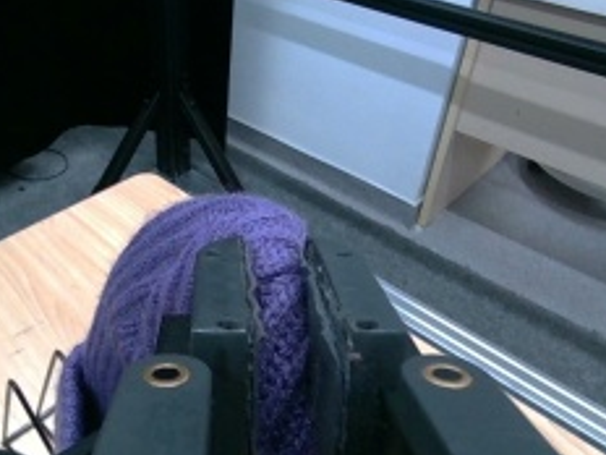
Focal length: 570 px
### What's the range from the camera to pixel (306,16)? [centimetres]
It's roughly 161.3 cm from the lens.

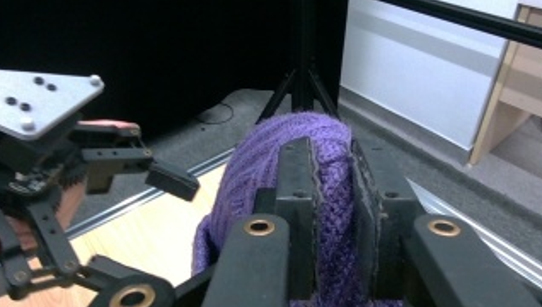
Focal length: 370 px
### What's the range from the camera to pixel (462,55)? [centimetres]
It's roughly 131.2 cm from the lens.

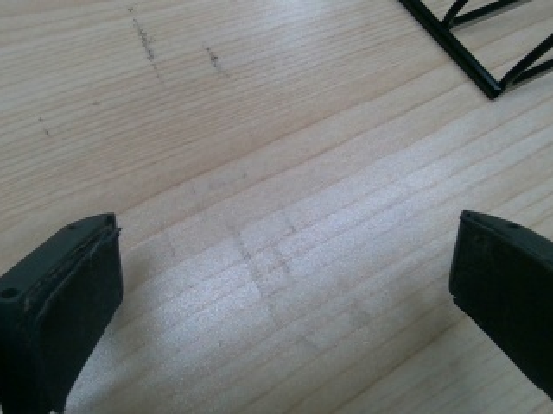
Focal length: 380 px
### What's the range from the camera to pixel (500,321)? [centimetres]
It's roughly 8.1 cm from the lens.

